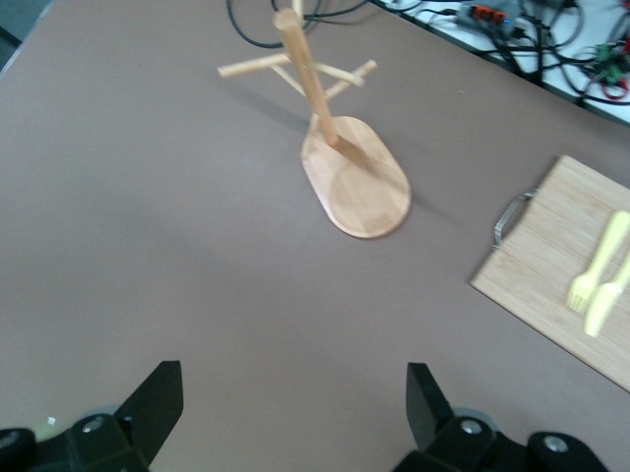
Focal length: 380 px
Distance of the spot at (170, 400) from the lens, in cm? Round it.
I'd say 14 cm.
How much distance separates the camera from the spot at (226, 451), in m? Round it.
0.60 m.
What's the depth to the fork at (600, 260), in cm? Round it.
52 cm or so.
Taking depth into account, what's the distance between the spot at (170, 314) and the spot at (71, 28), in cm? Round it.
Close to 65 cm.
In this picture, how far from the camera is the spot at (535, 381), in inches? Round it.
Roughly 21 in from the viewpoint.
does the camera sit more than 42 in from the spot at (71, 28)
Nope.
